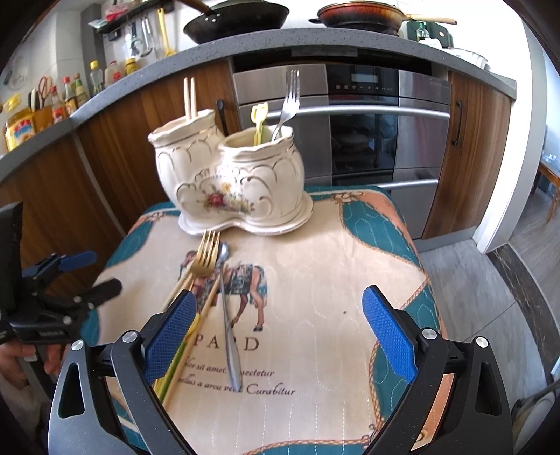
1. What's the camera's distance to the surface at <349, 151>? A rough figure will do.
About 20 in.
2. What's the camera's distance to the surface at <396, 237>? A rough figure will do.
About 9 in.
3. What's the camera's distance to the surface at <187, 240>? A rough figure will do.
About 11 in.
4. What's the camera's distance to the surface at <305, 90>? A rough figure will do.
About 15 in.
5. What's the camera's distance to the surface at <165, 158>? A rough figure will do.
About 8 in.
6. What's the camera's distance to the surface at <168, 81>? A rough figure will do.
About 13 in.
